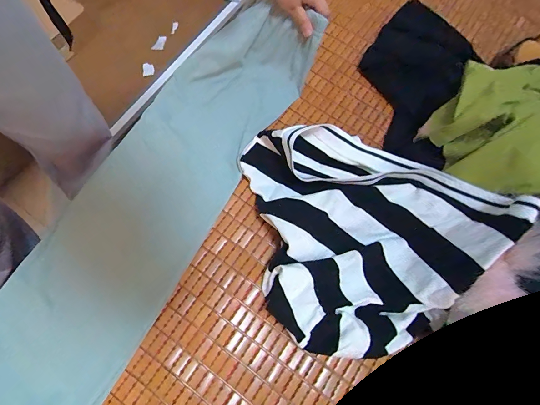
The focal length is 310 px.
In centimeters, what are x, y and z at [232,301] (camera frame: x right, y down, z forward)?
(-5.7, 14.3, 44.8)

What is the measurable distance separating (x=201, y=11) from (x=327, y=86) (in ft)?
2.838

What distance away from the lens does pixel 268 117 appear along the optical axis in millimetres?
550

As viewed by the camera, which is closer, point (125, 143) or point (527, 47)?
point (125, 143)

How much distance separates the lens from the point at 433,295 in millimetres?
420

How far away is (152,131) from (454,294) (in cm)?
49.7

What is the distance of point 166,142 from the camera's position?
1.684 ft

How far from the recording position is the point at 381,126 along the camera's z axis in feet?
1.948

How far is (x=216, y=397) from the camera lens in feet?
1.340

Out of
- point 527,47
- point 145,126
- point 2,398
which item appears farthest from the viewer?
point 527,47

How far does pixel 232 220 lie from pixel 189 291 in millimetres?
127

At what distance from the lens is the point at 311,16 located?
499 mm

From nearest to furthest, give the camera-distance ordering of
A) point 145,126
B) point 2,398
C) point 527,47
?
point 2,398 → point 145,126 → point 527,47

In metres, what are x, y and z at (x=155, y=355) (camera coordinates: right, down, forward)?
(-0.159, 0.211, 0.414)

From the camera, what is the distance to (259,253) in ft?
1.562

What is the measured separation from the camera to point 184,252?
46.1 cm

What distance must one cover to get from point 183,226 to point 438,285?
0.363 meters

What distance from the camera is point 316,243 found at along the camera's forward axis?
434mm

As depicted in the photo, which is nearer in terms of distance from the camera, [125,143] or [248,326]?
[248,326]

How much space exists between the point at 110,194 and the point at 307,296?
13.20 inches

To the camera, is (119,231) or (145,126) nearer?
(119,231)

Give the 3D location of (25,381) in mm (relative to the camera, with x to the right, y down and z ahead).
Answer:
(-326, 237, 380)
